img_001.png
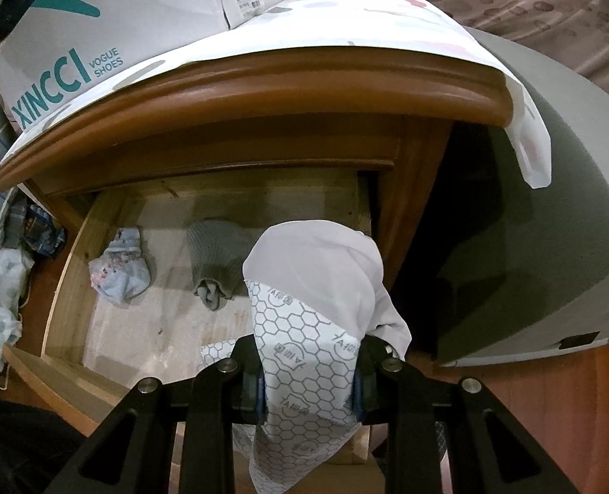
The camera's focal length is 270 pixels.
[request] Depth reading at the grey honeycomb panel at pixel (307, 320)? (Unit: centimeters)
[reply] Around 8.6 cm.
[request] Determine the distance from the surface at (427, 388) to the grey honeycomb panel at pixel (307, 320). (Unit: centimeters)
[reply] Around 4.5 cm.
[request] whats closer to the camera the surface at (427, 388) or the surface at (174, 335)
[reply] The surface at (427, 388).
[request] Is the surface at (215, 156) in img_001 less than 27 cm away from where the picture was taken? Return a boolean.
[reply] True
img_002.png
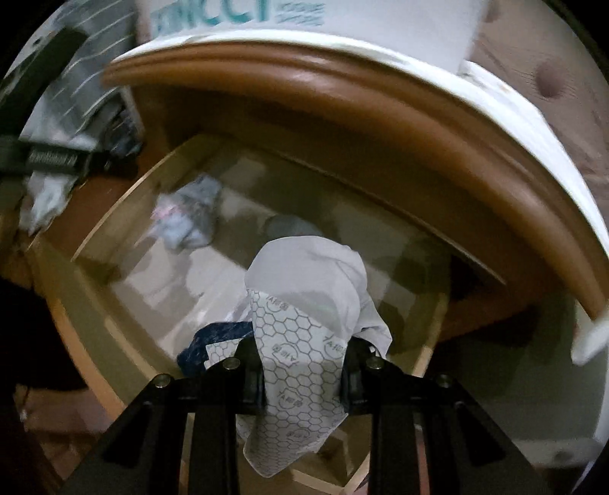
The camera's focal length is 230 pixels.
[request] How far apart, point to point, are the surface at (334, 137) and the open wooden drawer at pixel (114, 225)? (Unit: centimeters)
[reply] Around 26.8 cm.
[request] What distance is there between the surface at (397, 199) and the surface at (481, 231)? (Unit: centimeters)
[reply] Around 5.5 cm.
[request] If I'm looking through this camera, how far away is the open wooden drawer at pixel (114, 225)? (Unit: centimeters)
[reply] Around 21.5 cm.
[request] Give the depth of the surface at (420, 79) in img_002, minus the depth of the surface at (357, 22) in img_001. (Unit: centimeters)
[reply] -4.6 cm.
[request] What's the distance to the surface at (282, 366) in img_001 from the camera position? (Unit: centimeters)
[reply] Around 8.2 cm.
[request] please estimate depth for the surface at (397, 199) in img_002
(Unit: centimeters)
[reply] Around 12.7 cm.
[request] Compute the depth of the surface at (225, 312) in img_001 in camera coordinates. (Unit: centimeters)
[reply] Around 26.7 cm.
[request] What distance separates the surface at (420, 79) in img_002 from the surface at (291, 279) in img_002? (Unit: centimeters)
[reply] Around 9.1 cm.
